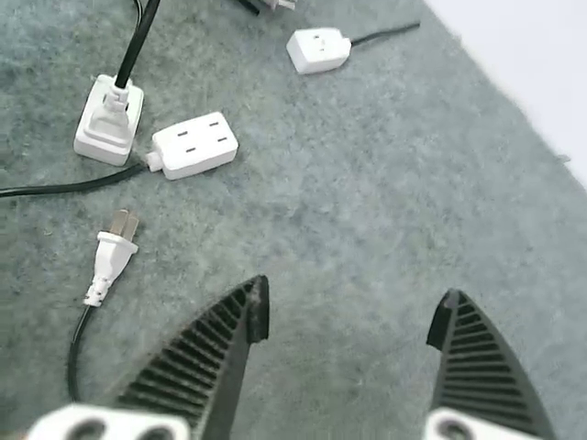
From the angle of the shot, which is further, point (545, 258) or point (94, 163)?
point (545, 258)

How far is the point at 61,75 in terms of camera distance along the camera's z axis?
0.257 metres

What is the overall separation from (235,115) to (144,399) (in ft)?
0.833

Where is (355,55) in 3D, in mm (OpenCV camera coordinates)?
(49, -154, 387)

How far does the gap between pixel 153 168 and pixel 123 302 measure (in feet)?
0.271

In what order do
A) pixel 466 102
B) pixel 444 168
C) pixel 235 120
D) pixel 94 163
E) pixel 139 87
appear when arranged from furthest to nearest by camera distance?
1. pixel 466 102
2. pixel 444 168
3. pixel 235 120
4. pixel 139 87
5. pixel 94 163

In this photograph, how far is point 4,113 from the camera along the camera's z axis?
23.6 centimetres

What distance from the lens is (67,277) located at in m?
0.225

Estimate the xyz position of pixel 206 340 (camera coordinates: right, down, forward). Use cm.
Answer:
(-2.2, 2.8, 9.6)

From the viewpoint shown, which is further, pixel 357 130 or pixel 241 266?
pixel 357 130

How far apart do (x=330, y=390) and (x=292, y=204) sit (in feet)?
0.424

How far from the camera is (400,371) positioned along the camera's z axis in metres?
0.301

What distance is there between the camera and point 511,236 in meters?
0.406

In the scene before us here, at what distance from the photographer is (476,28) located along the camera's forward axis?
0.460m

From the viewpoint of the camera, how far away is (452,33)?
1.553 feet

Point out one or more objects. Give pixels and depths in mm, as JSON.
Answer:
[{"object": "three-slot socket", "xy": [193, 144], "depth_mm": 259}, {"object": "loose two-prong plug", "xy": [112, 258], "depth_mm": 221}]

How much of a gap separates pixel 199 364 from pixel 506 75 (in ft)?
1.647

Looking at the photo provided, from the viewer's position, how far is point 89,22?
0.276 metres
